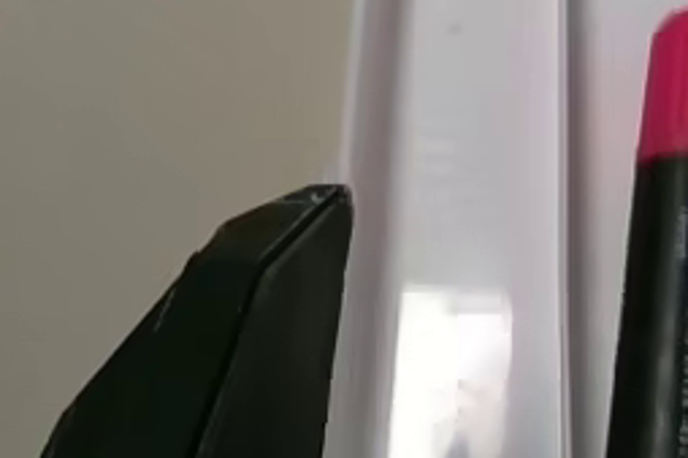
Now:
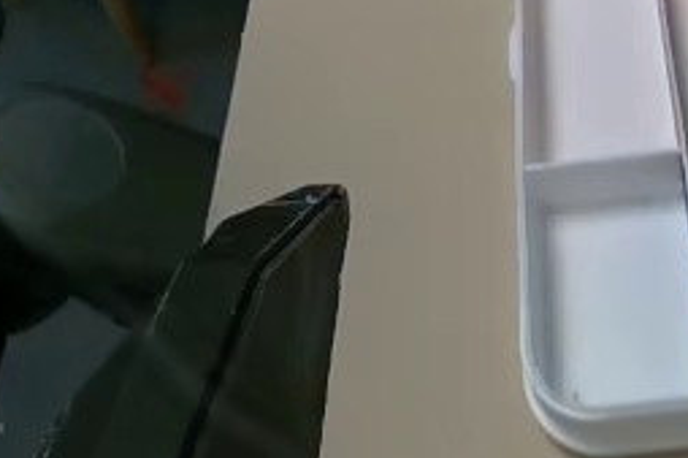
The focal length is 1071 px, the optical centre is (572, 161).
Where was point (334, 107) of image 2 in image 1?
[59, 298]
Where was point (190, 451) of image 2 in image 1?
on the gripper
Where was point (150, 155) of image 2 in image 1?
out of view
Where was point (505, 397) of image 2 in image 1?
out of view
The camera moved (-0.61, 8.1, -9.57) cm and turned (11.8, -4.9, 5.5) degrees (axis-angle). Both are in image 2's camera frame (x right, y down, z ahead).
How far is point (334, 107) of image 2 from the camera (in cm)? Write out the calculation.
Match in image 1: (59, 298)
Lens distortion: small
Corrected for the turn = (59, 298) rotated by (-11.8, 4.9, -5.5) degrees = (170, 568)
Shift in y = 568 - 107 = 461 px
Pixels from centre = 568 - 161 = 407 px
Depth = (focal length * move down - pixels from centre * move ahead) / shift = (1071 * 8.1 - 407 * (-9.57)) / 461 = (8675.1 - (-3894.99)) / 461 = 12570.09 / 461 = 27.3 cm
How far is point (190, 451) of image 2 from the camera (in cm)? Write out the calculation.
Match in image 1: it moves with the camera, so can't triangulate
Depth by eye: about 7.8 cm
